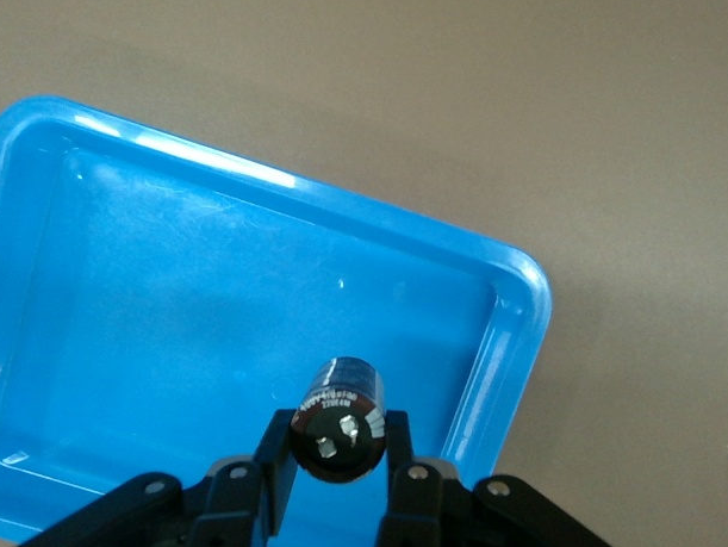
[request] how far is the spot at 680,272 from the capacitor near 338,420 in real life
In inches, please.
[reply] 11 in
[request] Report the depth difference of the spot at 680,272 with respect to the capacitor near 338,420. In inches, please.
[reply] 6 in
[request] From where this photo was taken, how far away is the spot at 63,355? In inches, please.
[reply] 12 in
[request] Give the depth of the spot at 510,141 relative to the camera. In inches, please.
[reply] 11 in
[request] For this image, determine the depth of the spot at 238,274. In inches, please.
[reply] 12 in
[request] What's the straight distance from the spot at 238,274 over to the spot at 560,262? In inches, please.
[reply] 8 in
